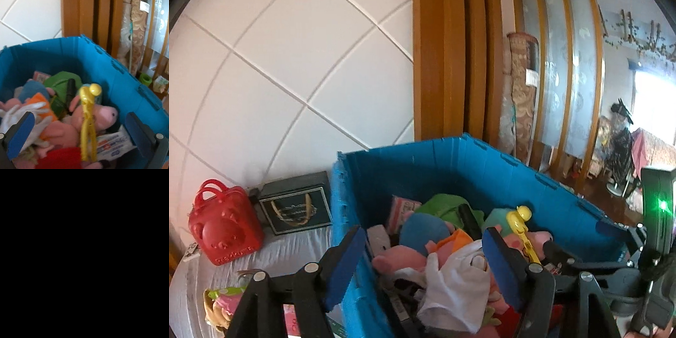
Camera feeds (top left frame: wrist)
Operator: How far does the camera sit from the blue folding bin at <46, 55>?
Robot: 19.7 inches.
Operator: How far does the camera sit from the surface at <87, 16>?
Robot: 24.7 inches.
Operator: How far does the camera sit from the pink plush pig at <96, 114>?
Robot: 10.1 inches.
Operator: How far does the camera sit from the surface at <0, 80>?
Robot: 12.2 inches.
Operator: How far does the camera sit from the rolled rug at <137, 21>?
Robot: 30.7 inches.
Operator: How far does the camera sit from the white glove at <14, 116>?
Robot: 7.5 inches.
